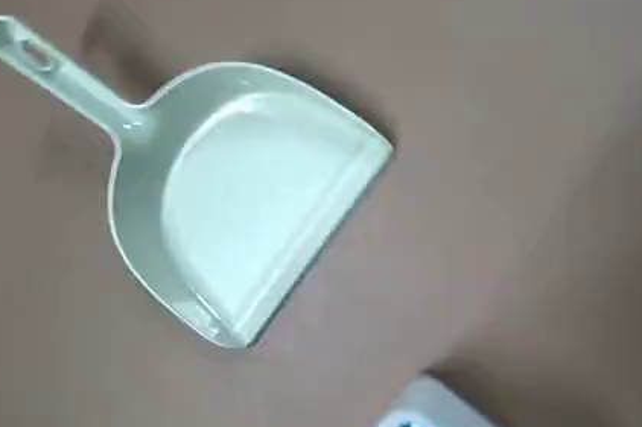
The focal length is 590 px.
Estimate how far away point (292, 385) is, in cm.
54.3
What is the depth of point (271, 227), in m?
0.53
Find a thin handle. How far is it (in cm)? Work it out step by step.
Pixel: (12, 43)
Opposite edges: (53, 94), (75, 63)
Size in the image = √((75 - 53)² + (94 - 63)²) = 38 px
Actual size ≈ 3.0 cm
Depth = focal length × actual size / size in the image = 590 × 3.0 / 38 = 46.6 cm
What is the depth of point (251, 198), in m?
0.53
